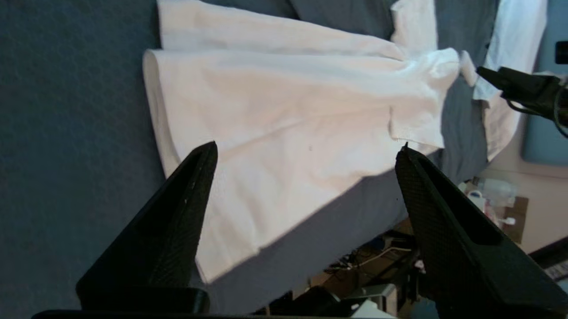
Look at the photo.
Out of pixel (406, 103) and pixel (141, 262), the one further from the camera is pixel (406, 103).
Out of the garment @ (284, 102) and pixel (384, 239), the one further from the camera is pixel (384, 239).
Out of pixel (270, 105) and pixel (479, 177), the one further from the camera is pixel (479, 177).
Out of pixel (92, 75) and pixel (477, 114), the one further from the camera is pixel (477, 114).
